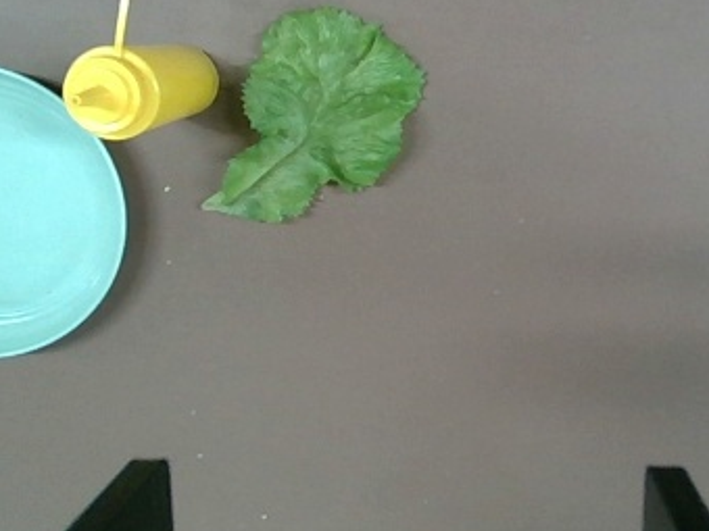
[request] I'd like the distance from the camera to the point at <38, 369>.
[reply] 0.615 m
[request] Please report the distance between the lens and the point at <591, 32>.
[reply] 0.524 m
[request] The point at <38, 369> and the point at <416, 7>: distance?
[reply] 0.369 m
